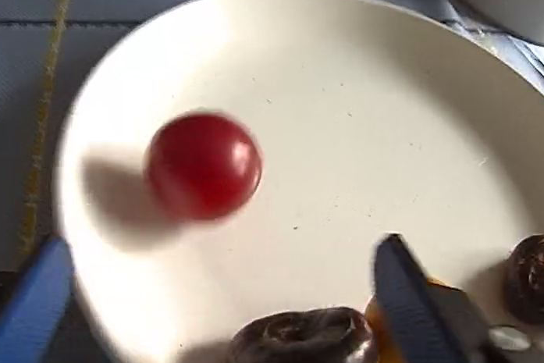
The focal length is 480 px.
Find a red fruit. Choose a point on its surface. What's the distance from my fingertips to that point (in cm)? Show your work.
Where the fingertips would meet: at (219, 243), depth ~ 13.1 cm
Red fruit: at (204, 176), depth ~ 15.4 cm
Forward = object depth - fingertip depth = 15.4 - 13.1 = 2.3 cm
Right of the fingertips ~ -0.5 cm
Down from the fingertips ~ -1.6 cm
Total distance = sqrt(forward**2 + right**2 + down**2) = sqrt(2.3**2 + (-0.5)**2 + (-1.6)**2) = 2.8 cm
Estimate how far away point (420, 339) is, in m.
0.08
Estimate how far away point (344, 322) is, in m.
0.12
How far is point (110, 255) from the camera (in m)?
0.15
